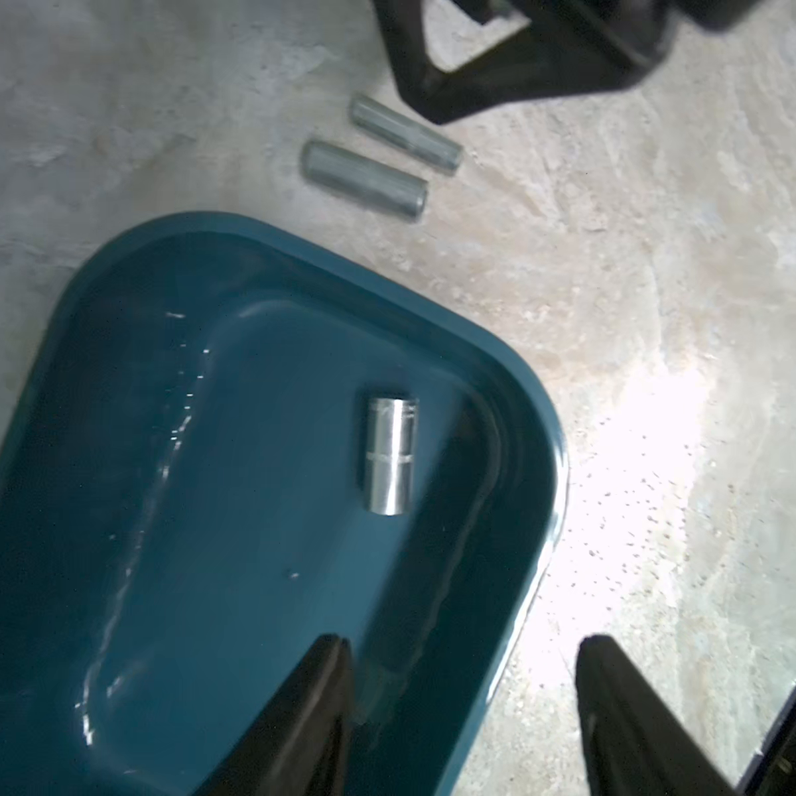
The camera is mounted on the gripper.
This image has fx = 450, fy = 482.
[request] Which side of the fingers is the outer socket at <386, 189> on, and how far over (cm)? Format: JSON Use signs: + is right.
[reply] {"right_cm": -3.4}
